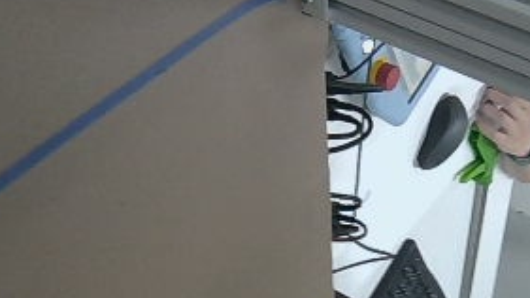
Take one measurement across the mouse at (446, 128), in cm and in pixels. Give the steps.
Physical span ≈ 10.7 cm
Opposite edges: (433, 166), (458, 99)
Apparent span = √((458 - 433)² + (166 - 99)²) = 72 px
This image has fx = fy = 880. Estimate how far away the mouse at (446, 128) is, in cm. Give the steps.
Distance from the camera = focal length × physical span / apparent span = 880 × 10.7 / 72 = 130.8 cm
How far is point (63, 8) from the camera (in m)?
0.462
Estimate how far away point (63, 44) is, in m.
0.476
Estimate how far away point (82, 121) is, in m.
0.523
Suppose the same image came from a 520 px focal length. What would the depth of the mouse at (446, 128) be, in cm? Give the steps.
Distance from the camera = focal length × physical span / apparent span = 520 × 10.7 / 72 = 77.3 cm
